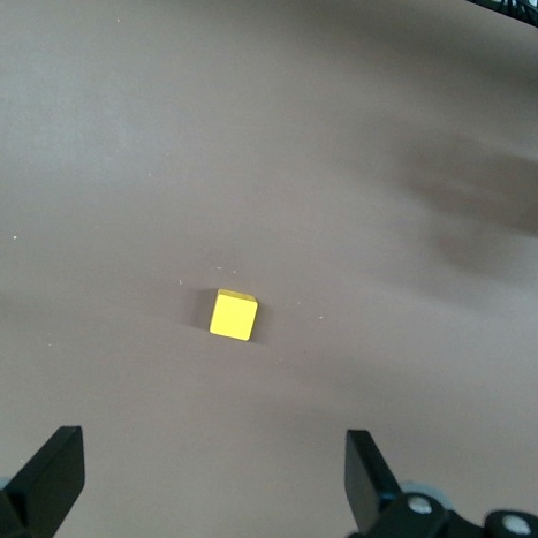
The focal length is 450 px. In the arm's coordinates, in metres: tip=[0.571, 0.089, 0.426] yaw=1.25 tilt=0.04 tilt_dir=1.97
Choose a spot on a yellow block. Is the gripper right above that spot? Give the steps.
Yellow block: at (233, 315)
Going straight down, the gripper lands at: (227, 299)
Offset right in the picture ≈ 0.007 m
Offset up in the picture ≈ -0.020 m
Picture right, in the arm's axes = (cos(yaw), sin(yaw)) = (cos(1.25), sin(1.25)) = (0.315, 0.949)
Picture up, in the arm's axes = (-sin(yaw), cos(yaw)) = (-0.949, 0.315)
Move = offset right × picture right + offset up × picture up = 0.007 × (0.315, 0.949) + (-0.020) × (-0.949, 0.315) = (0.021, 0.000) m
Target = tip + move = (0.571, 0.089) + (0.021, 0.000) = (0.592, 0.089) m
Length of the move = √(0.021² + 0.000²) = 0.021 m
Lined up (within 0.02 m)? 0.021 ≥ 0.02, so no
